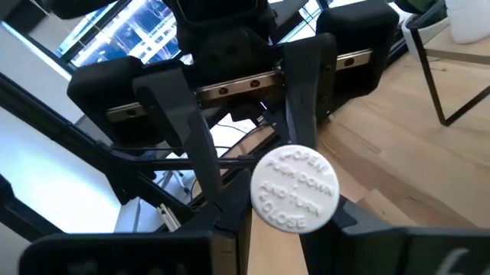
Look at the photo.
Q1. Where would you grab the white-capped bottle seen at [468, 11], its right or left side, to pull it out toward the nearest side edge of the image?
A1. right

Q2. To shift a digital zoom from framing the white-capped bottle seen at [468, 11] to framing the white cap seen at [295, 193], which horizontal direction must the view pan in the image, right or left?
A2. left

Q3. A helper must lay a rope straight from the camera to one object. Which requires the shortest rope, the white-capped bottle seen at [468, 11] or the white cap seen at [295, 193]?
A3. the white cap

